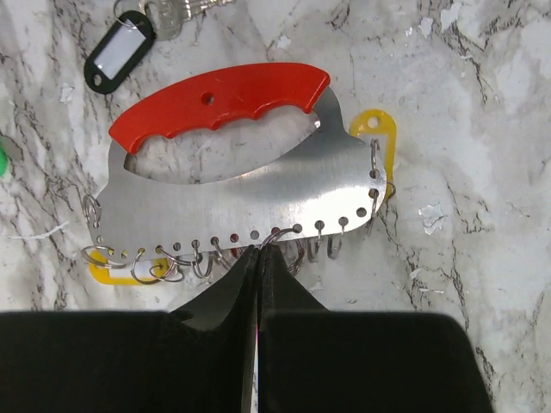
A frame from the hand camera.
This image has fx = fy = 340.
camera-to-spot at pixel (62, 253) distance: 197 mm.
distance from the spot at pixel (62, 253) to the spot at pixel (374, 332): 215 mm.
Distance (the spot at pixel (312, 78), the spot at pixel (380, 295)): 113 mm.
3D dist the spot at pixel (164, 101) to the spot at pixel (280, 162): 68 mm.
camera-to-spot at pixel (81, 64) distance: 182 mm.
